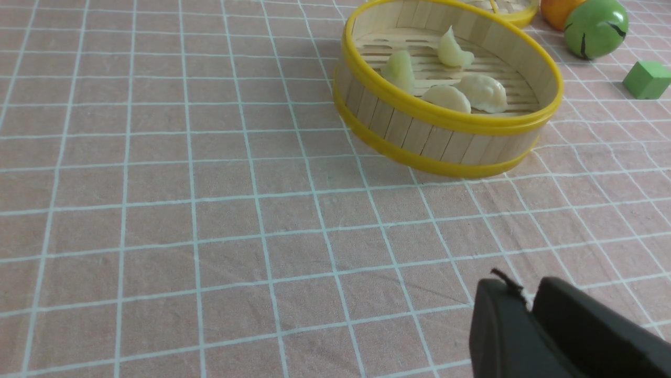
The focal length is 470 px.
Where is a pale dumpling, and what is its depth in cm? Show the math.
Location: (443, 96)
Opposite edges: (427, 90), (470, 103)
Size in the image = √((470 - 427)² + (103 - 90)²) = 45 px
True size ≈ 4.4 cm
Depth = focal length × true size / size in the image = 470 × 4.4 / 45 = 46.0 cm
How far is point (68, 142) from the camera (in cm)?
39.1
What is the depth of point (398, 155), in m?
0.452
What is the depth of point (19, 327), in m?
0.286
